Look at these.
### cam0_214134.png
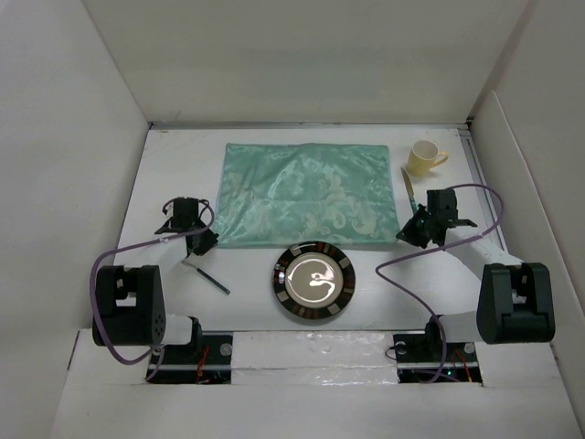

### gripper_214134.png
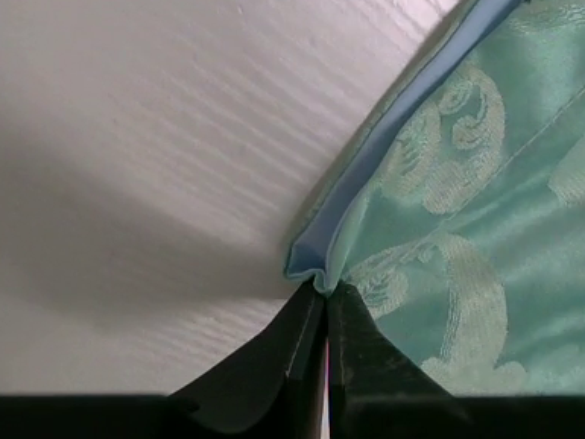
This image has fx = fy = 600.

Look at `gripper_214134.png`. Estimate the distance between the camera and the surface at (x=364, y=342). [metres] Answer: 0.100
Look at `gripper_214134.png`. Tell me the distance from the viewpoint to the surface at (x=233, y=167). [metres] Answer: 0.132
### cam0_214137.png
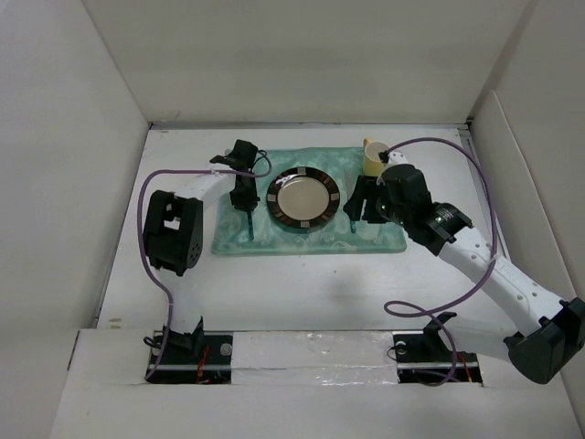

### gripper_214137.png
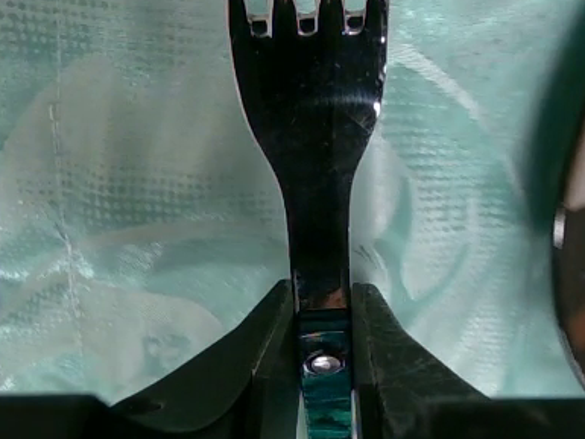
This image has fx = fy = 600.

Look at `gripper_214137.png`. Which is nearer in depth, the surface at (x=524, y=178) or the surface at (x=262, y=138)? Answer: surface at (x=262, y=138)
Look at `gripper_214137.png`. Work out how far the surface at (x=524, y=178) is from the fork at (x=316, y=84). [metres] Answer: 0.066
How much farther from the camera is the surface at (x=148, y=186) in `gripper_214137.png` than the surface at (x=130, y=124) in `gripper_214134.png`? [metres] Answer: 0.024
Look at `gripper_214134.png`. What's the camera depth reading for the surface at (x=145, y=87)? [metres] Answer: 0.121
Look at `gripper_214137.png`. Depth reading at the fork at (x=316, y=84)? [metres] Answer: 0.104
